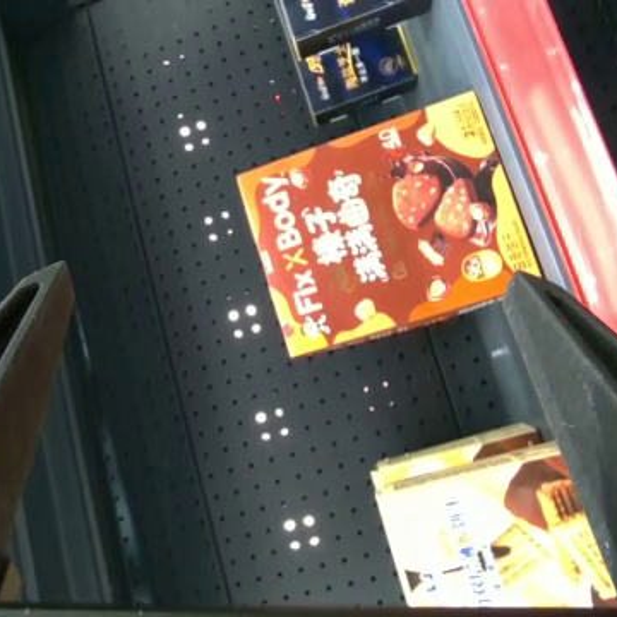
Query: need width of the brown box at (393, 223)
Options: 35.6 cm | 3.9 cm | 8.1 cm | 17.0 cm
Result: 17.0 cm
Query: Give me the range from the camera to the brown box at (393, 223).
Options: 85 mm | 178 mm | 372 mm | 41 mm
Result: 372 mm
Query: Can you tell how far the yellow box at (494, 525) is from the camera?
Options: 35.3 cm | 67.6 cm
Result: 35.3 cm
